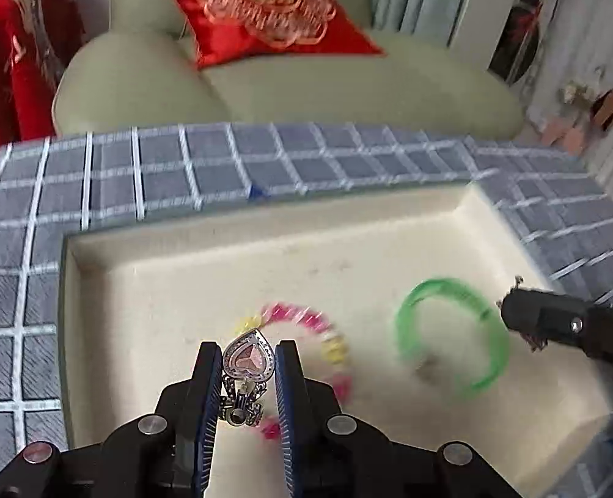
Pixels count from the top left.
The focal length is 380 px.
Question: Tell me the distance from the viewpoint to the red cushion at column 270, row 3. In millimeters, please. Reply in plain English.
Answer: Roughly 669 millimetres from the viewpoint.

Question: Who's farther from the camera here, the cream tray at column 148, row 291 or the green armchair at column 245, row 83? Reply in plain English.
Answer: It's the green armchair.

Question: depth from camera for the spot at pixel column 139, row 132
In millimeters, please. Reply in plain English.
Answer: About 284 millimetres.

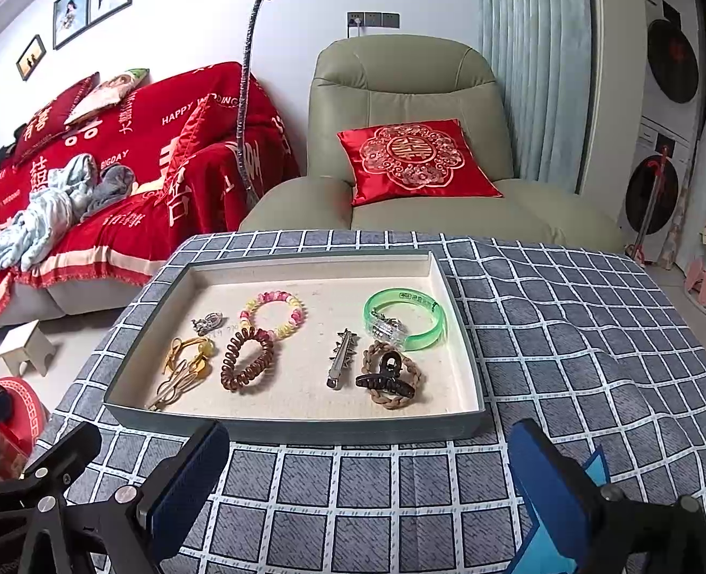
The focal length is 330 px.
Question: Tell me the distance from the viewpoint to the silver charm at column 208, row 323. In millimeters, please. Reply in plain English.
Answer: Roughly 312 millimetres from the viewpoint.

Question: Who's farther from the camera here, the spot at pixel column 520, row 398 or the shallow grey tray at column 290, row 427? Reply in plain English.
Answer: It's the spot at pixel column 520, row 398.

Question: depth from camera for the spiked silver clip at column 341, row 360
In millimeters, please. Reply in plain English.
Answer: About 263 millimetres.

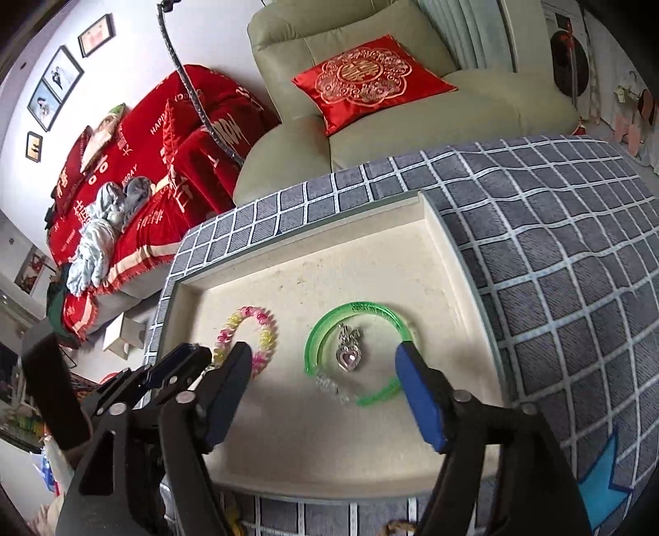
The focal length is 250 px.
Question: Tell me the distance from the viewpoint to the spot at pixel column 247, row 299. In millimeters, please. Reply in plain English.
Answer: Roughly 248 millimetres from the viewpoint.

Question: Who's farther from the camera here, the spot at pixel column 275, row 163 or the spot at pixel column 477, row 469? Reply in plain English.
Answer: It's the spot at pixel column 275, row 163.

Question: depth from camera for the silver heart pendant at column 349, row 356
In millimeters, please. Reply in plain English.
Answer: About 172 millimetres.

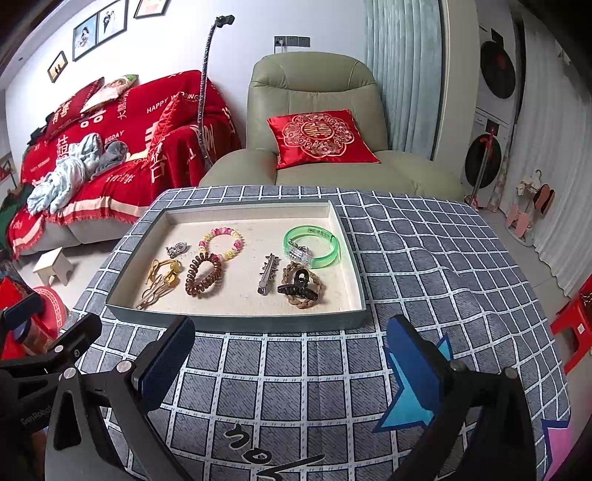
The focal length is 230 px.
Question: Tell me the distance from the viewpoint to the grey tray at column 236, row 323. In millimeters, please. Reply in plain English.
Answer: Roughly 203 millimetres from the viewpoint.

Question: Who's farther from the camera here, the green armchair at column 315, row 110 or the gold clip at column 159, row 278? Reply in plain English.
Answer: It's the green armchair.

Question: depth from camera for the checked tablecloth at column 425, row 259
In millimeters, please. Reply in plain English.
Answer: About 289 millimetres.

